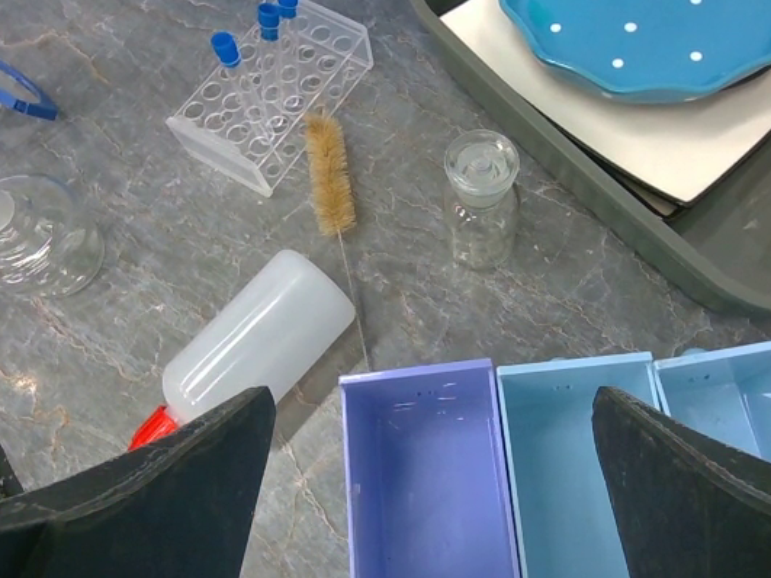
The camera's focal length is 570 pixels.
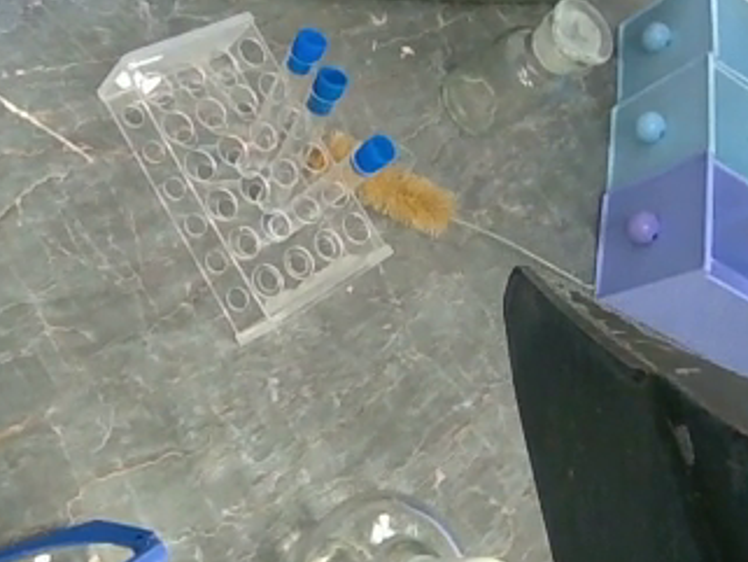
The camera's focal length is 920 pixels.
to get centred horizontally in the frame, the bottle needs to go left.
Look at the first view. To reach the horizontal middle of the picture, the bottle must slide right.
